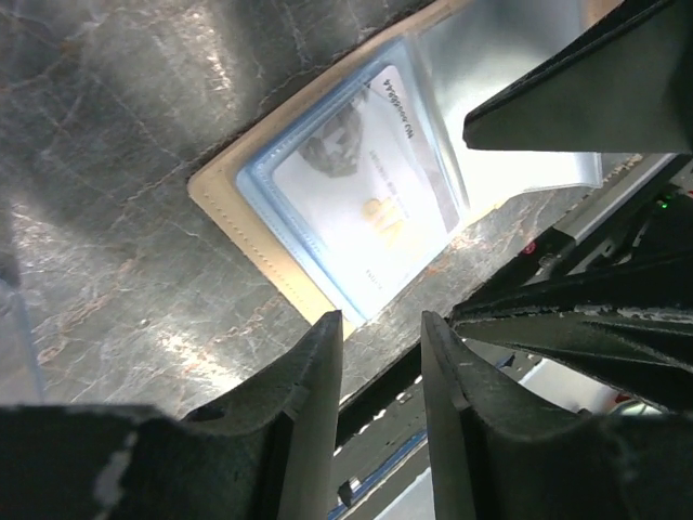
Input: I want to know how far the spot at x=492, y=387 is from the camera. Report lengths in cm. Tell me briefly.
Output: The camera is 8.3 cm from the spot at x=492, y=387.
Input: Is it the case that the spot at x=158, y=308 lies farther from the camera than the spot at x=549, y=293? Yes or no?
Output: Yes
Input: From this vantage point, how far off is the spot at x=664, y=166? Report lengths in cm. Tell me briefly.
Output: It's roughly 31.7 cm from the lens.
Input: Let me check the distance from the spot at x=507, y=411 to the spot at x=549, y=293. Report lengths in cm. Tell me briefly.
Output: 4.5 cm
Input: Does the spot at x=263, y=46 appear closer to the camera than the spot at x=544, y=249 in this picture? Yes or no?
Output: Yes
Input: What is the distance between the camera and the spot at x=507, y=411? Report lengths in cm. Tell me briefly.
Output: About 7.0 cm.
